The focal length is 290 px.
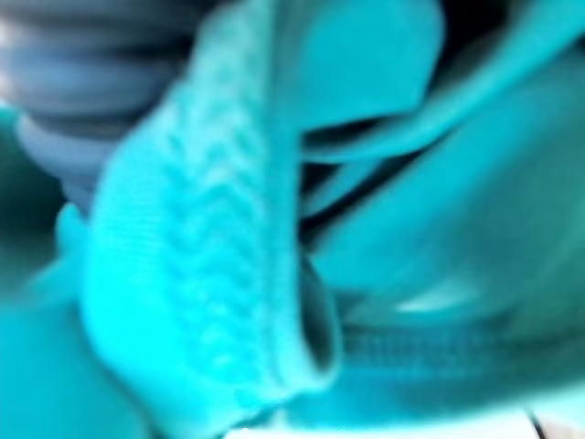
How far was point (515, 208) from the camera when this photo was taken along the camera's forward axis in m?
0.076

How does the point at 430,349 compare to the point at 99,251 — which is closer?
the point at 99,251

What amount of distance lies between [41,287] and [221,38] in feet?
0.220

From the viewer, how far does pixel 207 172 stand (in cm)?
4.9

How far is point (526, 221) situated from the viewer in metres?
0.076

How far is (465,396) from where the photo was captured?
0.259 ft

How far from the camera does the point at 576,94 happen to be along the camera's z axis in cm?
6.3

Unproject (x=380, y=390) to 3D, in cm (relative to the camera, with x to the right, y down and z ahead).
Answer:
(2.8, 4.3, 7.9)

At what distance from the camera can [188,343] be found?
58mm

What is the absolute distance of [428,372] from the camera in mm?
83

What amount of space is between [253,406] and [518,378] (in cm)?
7.4

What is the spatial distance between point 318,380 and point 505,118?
0.076 m

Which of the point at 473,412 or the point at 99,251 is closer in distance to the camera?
the point at 99,251

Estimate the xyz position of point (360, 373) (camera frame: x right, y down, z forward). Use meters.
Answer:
(0.023, 0.039, 0.081)

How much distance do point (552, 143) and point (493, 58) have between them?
2.7 centimetres

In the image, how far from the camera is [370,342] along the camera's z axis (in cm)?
8.5

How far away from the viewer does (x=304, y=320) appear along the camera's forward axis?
0.067m

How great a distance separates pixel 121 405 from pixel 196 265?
0.040 m

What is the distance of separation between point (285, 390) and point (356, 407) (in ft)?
0.083

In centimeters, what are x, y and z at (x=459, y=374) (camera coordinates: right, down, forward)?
(5.1, 4.0, 8.2)

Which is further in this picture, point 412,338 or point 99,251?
point 412,338
